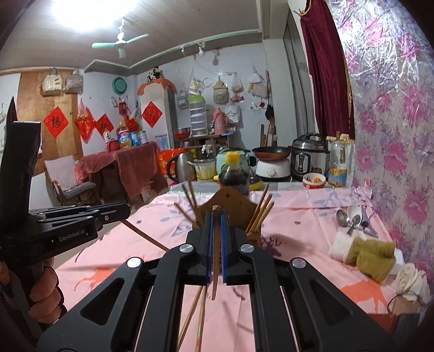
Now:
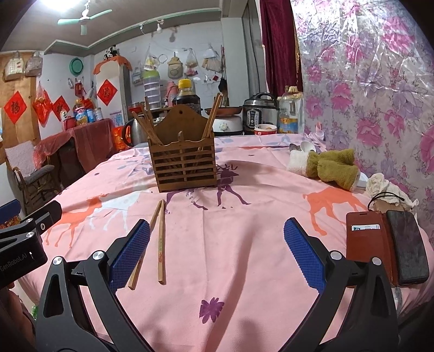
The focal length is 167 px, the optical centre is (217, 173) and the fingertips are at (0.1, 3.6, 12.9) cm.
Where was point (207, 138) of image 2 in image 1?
[253, 233]
